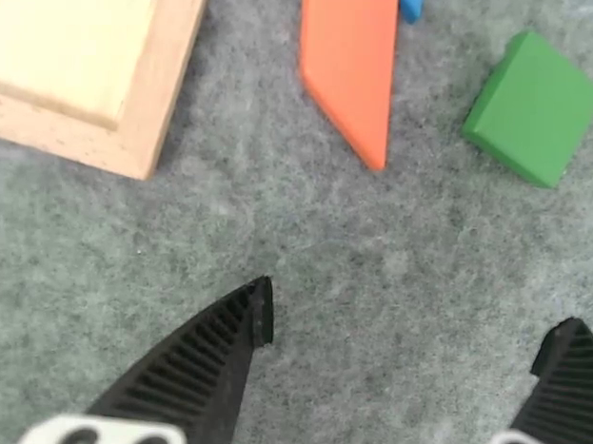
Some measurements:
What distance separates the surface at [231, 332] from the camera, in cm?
10.5
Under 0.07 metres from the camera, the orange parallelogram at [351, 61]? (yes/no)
no
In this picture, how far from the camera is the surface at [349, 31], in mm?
116
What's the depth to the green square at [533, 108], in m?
0.130
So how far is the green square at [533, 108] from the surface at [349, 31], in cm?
6.2
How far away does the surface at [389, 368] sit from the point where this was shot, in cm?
14.2
